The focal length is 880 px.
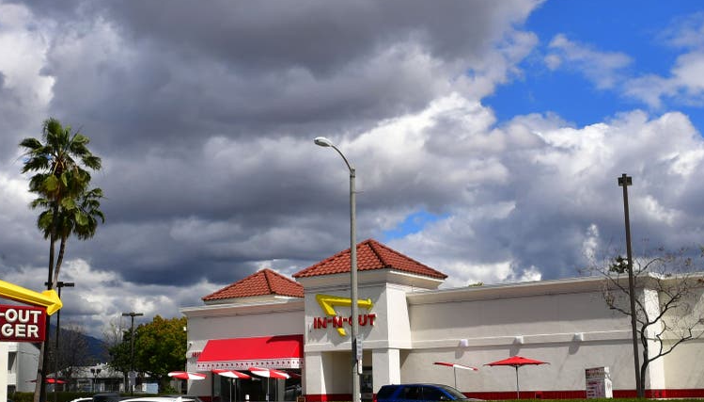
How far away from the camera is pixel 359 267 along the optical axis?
39.7 m

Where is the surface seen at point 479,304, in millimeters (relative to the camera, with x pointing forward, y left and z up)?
(38384, -5536, -4498)

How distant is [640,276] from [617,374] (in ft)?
13.0

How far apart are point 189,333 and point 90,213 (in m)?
8.26

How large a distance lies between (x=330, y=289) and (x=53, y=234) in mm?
13857

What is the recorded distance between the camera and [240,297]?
4719 cm

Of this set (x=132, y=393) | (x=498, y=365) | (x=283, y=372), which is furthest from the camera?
(x=132, y=393)

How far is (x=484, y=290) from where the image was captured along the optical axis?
37801 mm

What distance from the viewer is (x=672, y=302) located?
35413mm

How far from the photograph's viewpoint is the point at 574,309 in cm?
3618

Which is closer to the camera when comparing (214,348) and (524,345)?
(524,345)

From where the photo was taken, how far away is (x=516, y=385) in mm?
36542

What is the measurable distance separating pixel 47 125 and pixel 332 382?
61.2 ft

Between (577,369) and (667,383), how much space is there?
3653 millimetres

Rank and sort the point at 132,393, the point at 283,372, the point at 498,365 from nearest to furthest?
the point at 498,365, the point at 283,372, the point at 132,393

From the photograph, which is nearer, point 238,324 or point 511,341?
point 511,341

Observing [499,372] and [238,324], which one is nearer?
[499,372]

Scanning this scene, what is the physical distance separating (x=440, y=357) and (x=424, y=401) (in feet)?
29.3

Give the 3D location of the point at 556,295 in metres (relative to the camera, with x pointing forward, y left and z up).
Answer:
(36.60, -8.45, -3.89)

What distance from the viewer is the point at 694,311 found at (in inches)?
1401

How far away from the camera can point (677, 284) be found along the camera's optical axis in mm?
35458

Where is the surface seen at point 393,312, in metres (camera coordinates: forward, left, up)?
(39.36, -1.84, -4.96)

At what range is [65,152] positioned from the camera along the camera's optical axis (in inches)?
1697
